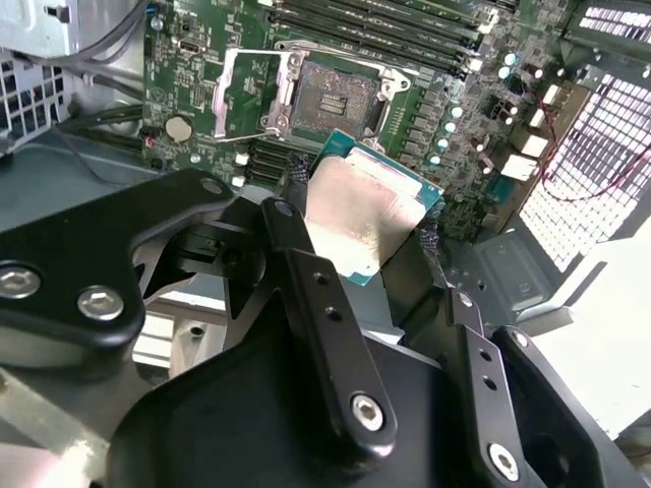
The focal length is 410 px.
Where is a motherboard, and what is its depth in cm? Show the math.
Position in the image: (430, 81)
Endpoints: (144, 120), (548, 120)
Size in pixels = 548 − 144 = 404 px
Physical size ≈ 31.1 cm
Distance = focal length × physical size ÷ size in pixels = 410 × 31.1 ÷ 404 = 31.6 cm
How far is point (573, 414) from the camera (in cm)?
8.8
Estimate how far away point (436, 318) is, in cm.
11.6
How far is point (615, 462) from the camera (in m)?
0.081
